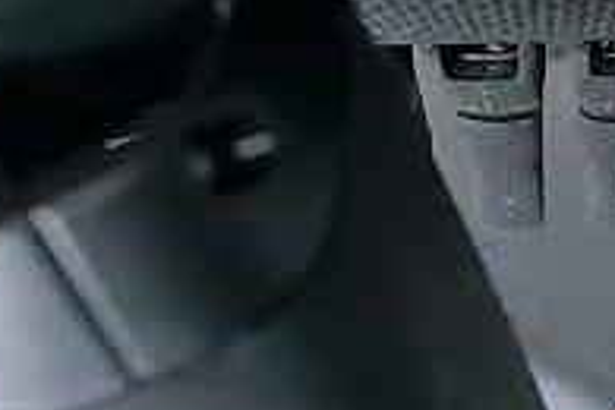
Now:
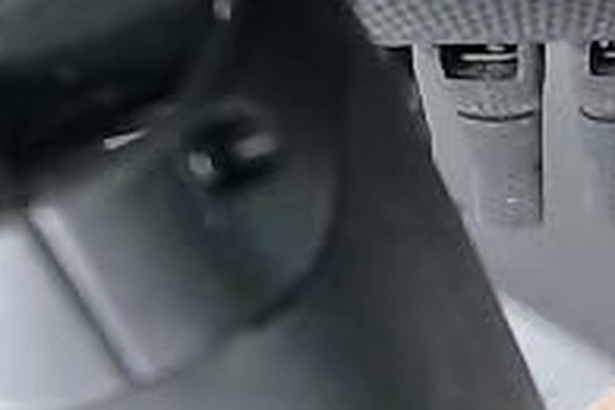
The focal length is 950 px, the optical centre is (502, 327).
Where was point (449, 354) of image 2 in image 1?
on the gripper
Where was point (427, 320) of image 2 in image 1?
on the gripper
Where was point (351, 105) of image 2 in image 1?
on the gripper
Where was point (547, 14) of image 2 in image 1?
on the gripper
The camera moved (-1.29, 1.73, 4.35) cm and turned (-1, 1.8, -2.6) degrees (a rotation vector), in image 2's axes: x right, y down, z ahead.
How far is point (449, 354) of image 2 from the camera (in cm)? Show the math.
In image 1: it moves with the camera, so can't triangulate
Depth by eye: about 7.0 cm
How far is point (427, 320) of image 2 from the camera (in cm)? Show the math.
In image 1: it moves with the camera, so can't triangulate
Depth by eye: about 6.8 cm
